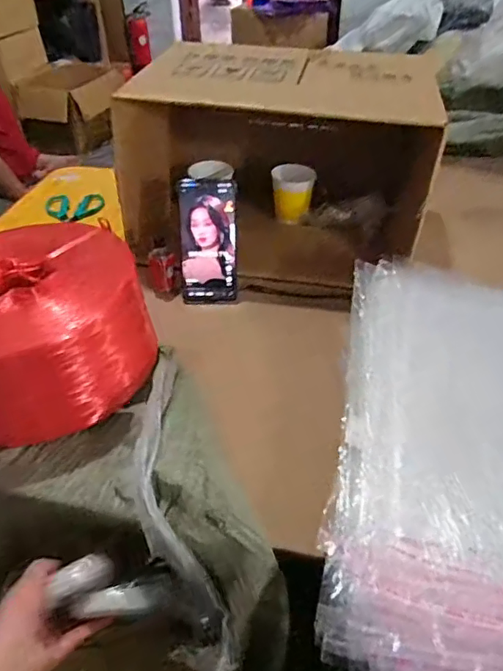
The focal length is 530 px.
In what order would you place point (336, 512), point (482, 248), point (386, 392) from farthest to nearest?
1. point (482, 248)
2. point (386, 392)
3. point (336, 512)

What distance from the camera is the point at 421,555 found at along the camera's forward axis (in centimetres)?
44.2

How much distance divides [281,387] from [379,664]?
296mm

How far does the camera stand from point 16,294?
0.553 m

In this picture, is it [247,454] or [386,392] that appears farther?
[247,454]

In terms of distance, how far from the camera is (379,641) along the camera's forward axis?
0.412m

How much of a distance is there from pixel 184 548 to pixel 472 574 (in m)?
0.249

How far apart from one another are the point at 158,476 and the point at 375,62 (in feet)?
2.214

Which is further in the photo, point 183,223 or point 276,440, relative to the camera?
point 183,223

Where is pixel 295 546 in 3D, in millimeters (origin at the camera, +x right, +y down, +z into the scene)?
(49, 235, 592)

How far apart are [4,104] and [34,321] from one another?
93.50 inches

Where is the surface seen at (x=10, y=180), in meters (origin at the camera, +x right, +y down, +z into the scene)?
(-0.988, -0.633, 2.181)

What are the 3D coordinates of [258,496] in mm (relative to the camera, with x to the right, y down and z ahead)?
(8, 186, 614)

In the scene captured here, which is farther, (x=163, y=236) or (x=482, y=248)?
(x=482, y=248)

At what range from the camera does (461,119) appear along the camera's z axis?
4.005ft

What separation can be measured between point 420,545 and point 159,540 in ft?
0.753

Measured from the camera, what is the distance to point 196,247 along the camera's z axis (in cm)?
72.1

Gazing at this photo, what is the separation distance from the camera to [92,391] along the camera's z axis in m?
0.609

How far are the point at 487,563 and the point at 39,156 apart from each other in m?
2.710

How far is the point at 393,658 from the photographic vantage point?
16.16 inches

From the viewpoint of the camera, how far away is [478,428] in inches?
20.50

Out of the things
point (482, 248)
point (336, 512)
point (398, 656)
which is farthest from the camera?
point (482, 248)

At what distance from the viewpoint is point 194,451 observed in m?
0.508
